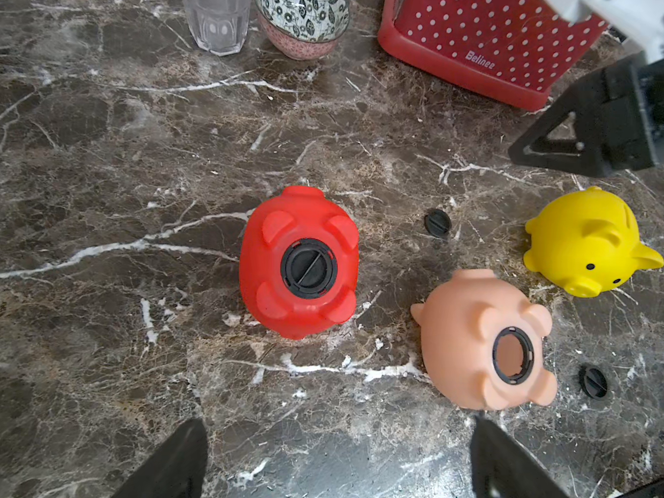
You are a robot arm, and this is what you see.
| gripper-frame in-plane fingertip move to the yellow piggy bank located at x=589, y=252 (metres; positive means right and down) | +0.269, +0.072 |
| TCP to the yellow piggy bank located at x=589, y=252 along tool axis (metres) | 0.251 |
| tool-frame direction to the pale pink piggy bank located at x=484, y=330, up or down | down |
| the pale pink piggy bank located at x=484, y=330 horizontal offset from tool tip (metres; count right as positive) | +0.119 |
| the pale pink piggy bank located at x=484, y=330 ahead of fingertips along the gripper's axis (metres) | 0.149 |
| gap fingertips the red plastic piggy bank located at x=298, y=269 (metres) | 0.165 |
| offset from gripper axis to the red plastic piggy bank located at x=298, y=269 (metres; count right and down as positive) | -0.030, +0.037 |
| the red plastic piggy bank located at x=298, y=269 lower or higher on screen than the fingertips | higher |
